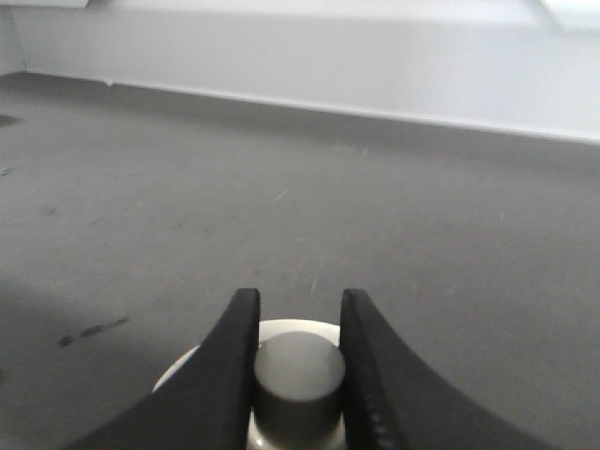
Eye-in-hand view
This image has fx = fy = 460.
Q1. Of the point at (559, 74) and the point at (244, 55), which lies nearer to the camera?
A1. The point at (559, 74)

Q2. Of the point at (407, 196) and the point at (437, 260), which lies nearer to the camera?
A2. The point at (437, 260)

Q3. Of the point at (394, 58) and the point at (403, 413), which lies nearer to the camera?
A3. The point at (403, 413)

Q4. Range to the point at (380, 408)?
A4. 7.7 centimeters

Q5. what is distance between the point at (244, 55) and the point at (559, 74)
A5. 43.7 centimeters

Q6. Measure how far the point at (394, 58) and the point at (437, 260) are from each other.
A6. 37.5 centimeters

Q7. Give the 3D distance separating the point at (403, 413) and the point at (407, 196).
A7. 37.8 centimeters

